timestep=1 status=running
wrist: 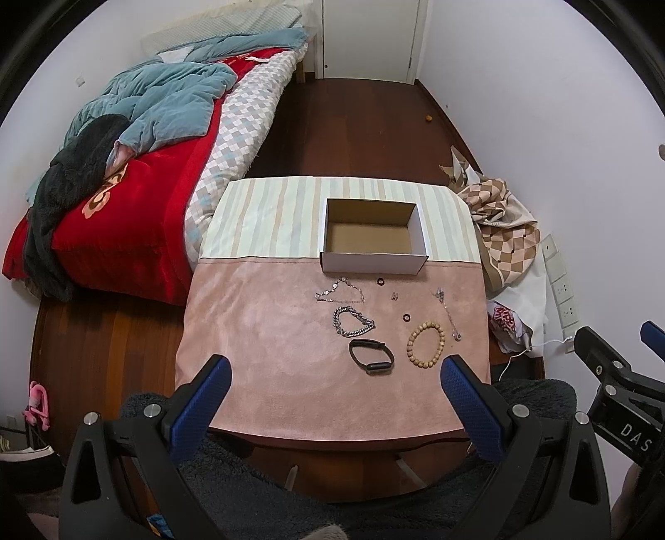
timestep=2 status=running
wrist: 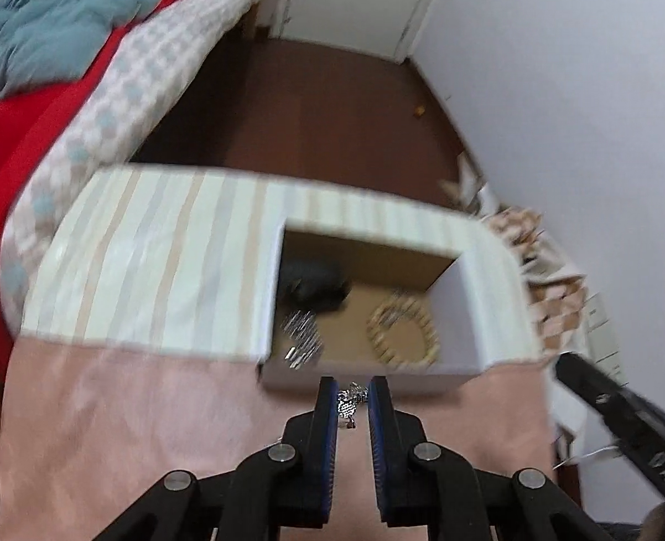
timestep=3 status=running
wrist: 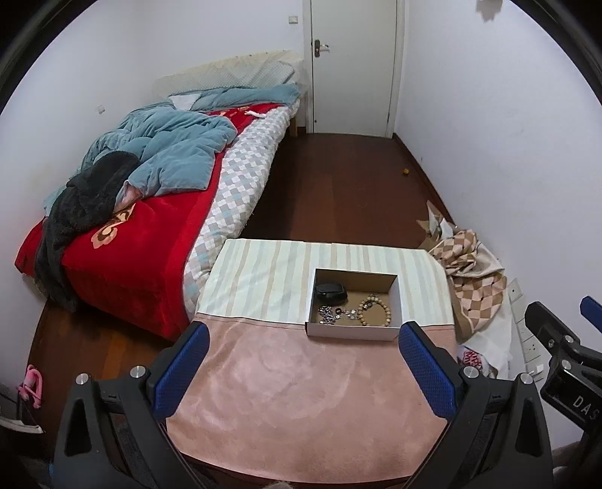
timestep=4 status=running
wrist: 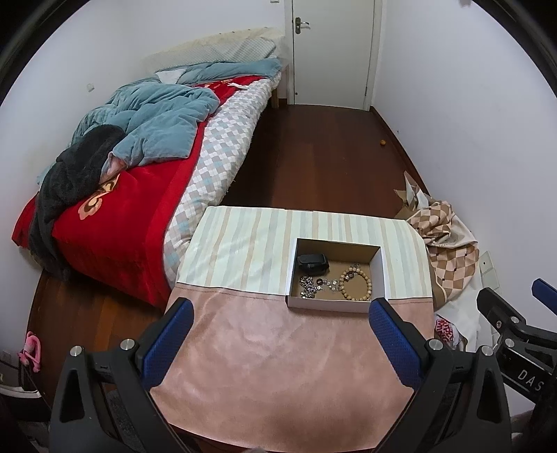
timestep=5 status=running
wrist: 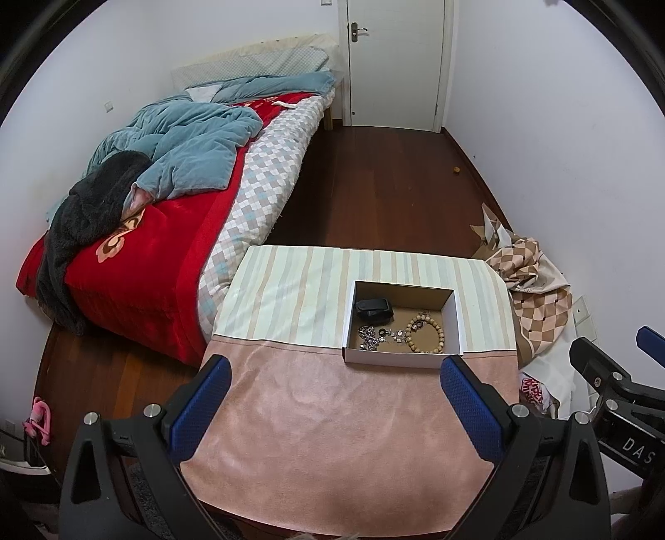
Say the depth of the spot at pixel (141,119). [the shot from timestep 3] 0.873 metres.
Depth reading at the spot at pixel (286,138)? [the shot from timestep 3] 2.055 metres.
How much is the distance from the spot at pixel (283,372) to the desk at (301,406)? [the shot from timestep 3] 0.073 metres.
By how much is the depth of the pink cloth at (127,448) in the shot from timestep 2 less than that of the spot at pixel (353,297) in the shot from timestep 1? 0.233 metres.
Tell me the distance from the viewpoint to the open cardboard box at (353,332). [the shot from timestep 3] 0.392 metres.
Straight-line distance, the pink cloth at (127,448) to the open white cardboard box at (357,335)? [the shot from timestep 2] 0.227 metres.
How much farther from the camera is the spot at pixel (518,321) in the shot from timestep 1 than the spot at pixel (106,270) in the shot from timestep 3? 0.167 metres.
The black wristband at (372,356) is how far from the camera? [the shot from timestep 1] 0.392 metres.
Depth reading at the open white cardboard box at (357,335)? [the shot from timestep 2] 0.310 metres.
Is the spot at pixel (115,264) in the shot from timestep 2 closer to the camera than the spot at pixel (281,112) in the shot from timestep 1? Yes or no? Yes.
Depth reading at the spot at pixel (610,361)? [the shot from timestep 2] 0.615 metres.
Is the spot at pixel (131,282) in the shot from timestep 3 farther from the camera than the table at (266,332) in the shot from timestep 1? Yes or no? Yes.
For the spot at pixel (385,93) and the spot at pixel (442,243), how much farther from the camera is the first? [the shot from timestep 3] 0.893 metres.
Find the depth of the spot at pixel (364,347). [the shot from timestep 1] 0.398 metres.
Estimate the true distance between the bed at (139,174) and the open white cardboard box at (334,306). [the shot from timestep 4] 0.693 metres.
